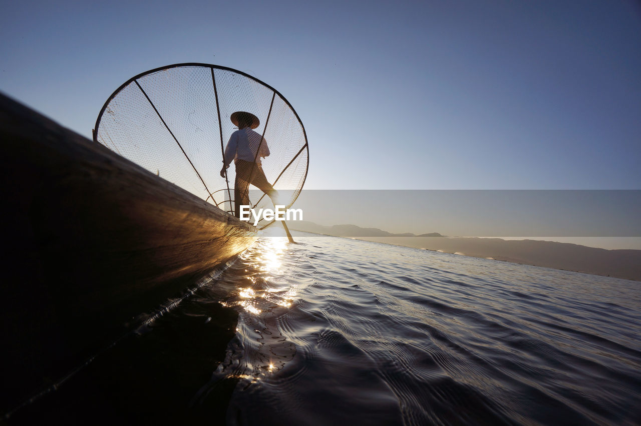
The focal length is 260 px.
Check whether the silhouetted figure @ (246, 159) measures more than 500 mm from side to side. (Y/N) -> Y.
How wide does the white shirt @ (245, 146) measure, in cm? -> 49.6 cm.
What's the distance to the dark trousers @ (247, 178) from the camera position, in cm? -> 421.9 cm.
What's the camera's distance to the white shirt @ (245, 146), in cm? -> 391.0 cm.
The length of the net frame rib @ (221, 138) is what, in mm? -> 2094 mm.
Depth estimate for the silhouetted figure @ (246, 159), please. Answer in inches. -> 158.1 in.
